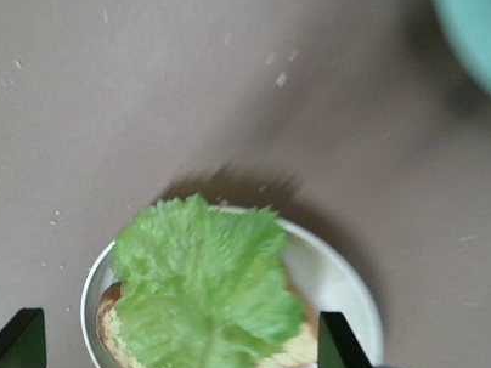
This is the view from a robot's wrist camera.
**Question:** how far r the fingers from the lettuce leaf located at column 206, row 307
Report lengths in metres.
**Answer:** about 0.141 m

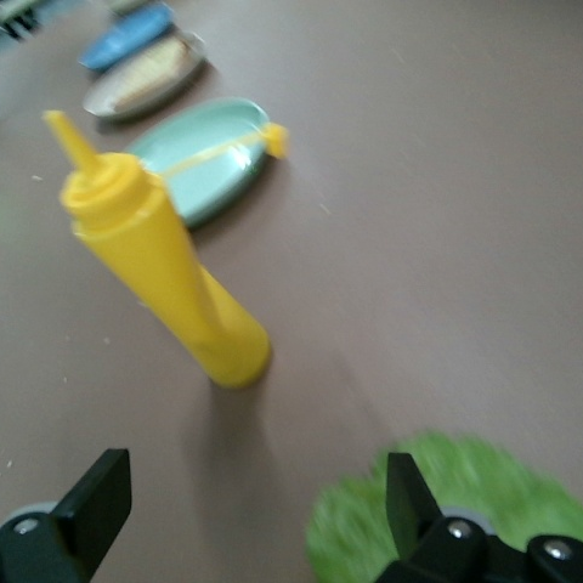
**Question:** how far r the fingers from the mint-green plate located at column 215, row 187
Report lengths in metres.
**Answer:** about 0.325 m

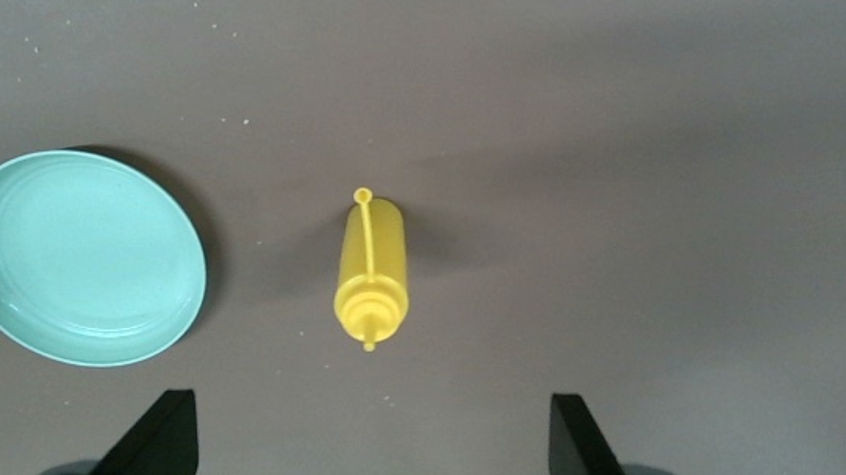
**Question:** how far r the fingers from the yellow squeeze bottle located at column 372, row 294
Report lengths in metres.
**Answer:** about 0.215 m

